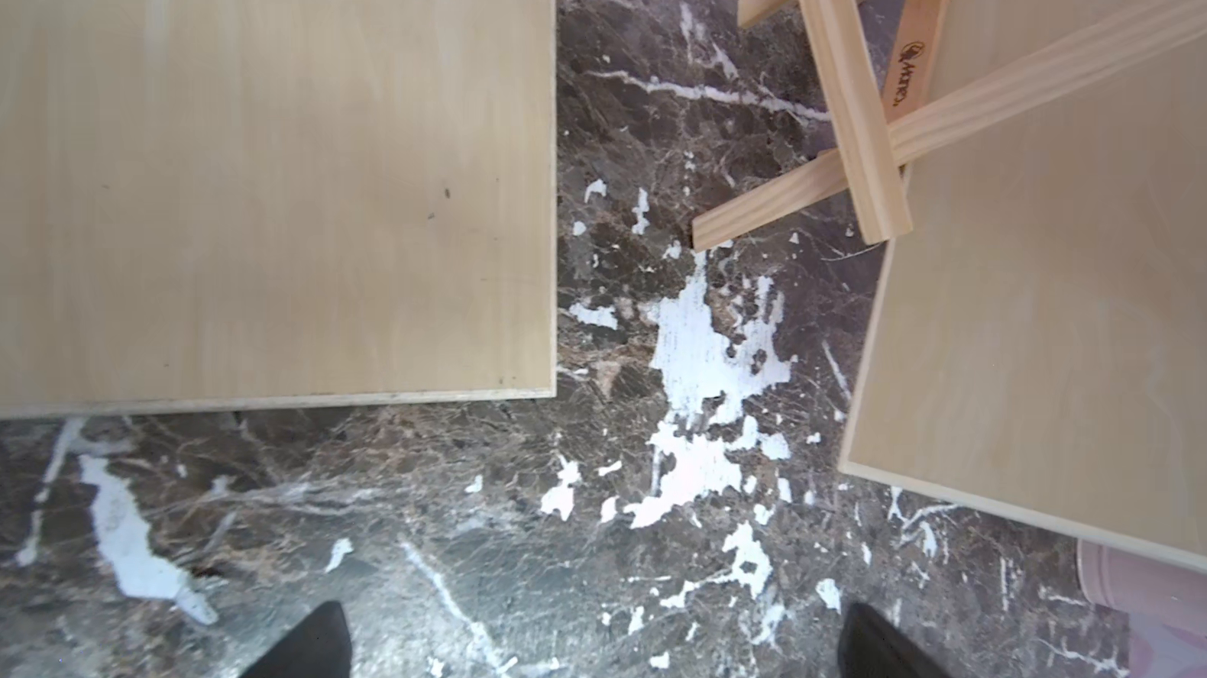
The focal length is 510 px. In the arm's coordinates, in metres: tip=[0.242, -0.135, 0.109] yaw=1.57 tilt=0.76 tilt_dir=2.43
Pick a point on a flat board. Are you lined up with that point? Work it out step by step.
Flat board: pixel (208, 143)
Spot straight below the gripper: (440, 512)
Gap right in the picture: about -0.071 m
Gap up in the picture: about 0.106 m
Picture right, in the arm's axes = (cos(yaw), sin(yaw)) = (cos(1.57), sin(1.57)) = (0.001, 1.000)
Picture up, in the arm's axes = (-sin(yaw), cos(yaw)) = (-1.000, 0.001)
Move = gap right * picture right + gap up * picture up = -0.071 * (0.001, 1.000) + 0.106 * (-1.000, 0.001) = (-0.106, -0.071) m
Target = tip + move = (0.242, -0.135) + (-0.106, -0.071) = (0.136, -0.206) m
Length of the move = sqrt((-0.106)^2 + (-0.071)^2) = 0.128 m
Lined up (within 0.02 m)? 0.128 >= 0.02, so no
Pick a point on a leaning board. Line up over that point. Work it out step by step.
Leaning board: pixel (1114, 325)
Spot straight below the gripper: (440, 512)
Gap right in the picture: about 0.211 m
Gap up in the picture: about 0.061 m
Picture right, in the arm's axes = (cos(yaw), sin(yaw)) = (cos(1.57), sin(1.57)) = (0.001, 1.000)
Picture up, in the arm's axes = (-sin(yaw), cos(yaw)) = (-1.000, 0.001)
Move = gap right * picture right + gap up * picture up = 0.211 * (0.001, 1.000) + 0.061 * (-1.000, 0.001) = (-0.061, 0.211) m
Target = tip + move = (0.242, -0.135) + (-0.061, 0.211) = (0.181, 0.076) m
Length of the move = sqrt((-0.061)^2 + 0.211^2) = 0.220 m
Lined up already (within 0.02 m)? 0.220 >= 0.02, so no
